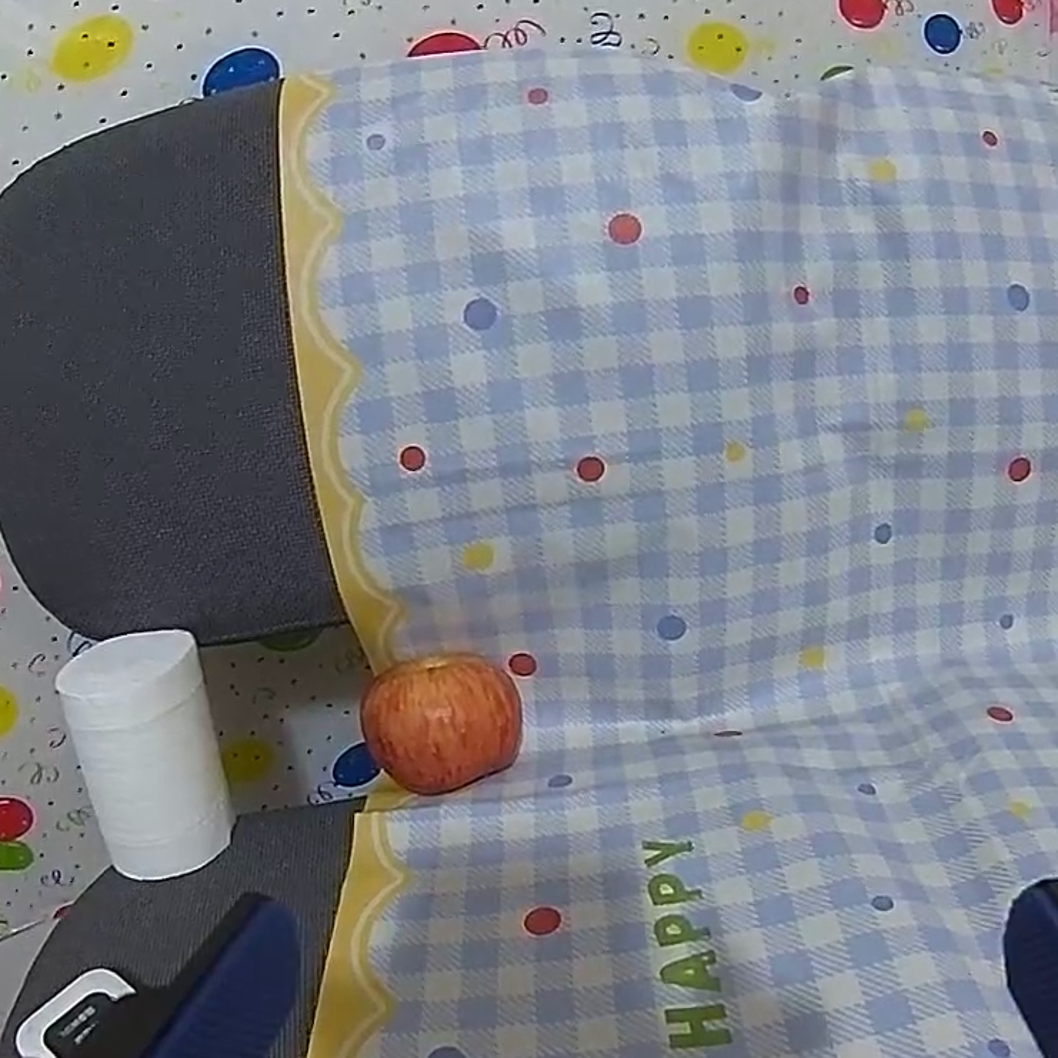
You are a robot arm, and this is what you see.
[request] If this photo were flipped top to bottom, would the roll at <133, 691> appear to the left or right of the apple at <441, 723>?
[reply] left
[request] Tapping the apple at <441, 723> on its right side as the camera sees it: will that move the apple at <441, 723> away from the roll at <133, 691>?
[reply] no
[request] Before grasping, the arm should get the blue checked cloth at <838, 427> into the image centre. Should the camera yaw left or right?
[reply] right
